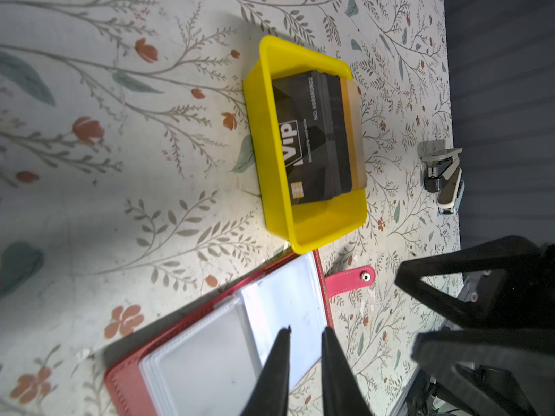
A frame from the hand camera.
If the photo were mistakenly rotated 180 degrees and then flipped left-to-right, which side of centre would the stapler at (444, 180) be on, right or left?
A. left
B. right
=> B
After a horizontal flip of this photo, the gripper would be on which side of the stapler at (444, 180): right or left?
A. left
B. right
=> B
